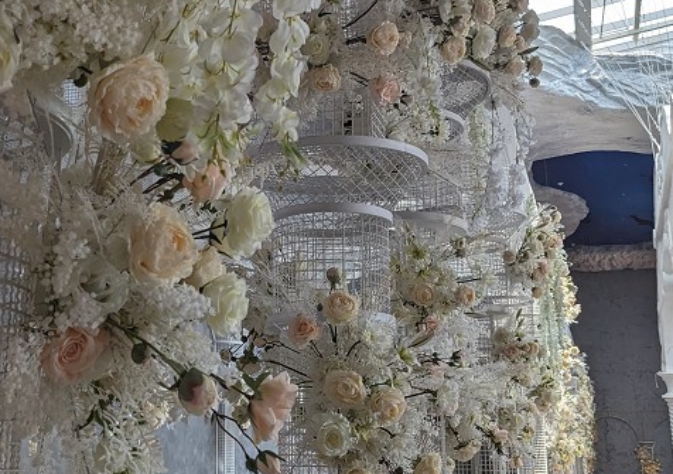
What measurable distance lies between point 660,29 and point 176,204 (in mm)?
13531

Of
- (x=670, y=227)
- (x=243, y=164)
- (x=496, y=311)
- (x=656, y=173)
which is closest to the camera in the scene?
(x=243, y=164)

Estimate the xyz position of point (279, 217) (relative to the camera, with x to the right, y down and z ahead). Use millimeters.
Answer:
(-190, -65, 2978)

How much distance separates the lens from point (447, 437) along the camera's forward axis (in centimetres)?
322

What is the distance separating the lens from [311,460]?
2815 millimetres

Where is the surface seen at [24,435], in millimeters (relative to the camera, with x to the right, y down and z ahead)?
(-413, 263, 1178)

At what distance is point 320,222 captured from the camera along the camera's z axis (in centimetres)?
320

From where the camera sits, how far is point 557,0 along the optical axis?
40.4ft

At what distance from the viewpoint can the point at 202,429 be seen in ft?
26.4

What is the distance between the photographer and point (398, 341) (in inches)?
110

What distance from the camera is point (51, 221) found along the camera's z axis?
3.97ft

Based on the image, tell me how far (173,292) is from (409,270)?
1.91 meters

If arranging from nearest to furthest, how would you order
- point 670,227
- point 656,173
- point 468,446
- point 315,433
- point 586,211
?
point 315,433
point 468,446
point 670,227
point 656,173
point 586,211

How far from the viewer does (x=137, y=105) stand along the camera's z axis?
1070mm

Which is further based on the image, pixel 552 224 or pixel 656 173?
pixel 656 173

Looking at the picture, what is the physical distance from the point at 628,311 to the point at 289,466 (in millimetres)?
18306

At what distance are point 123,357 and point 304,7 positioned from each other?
24.4 inches

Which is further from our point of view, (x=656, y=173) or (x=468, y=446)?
(x=656, y=173)

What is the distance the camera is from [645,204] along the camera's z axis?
674 inches

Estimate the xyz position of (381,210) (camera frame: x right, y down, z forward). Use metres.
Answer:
(0.14, -0.09, 2.95)

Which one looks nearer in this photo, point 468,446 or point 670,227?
point 468,446

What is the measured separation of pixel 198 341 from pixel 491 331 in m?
3.23

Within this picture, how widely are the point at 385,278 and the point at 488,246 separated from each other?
0.73 metres
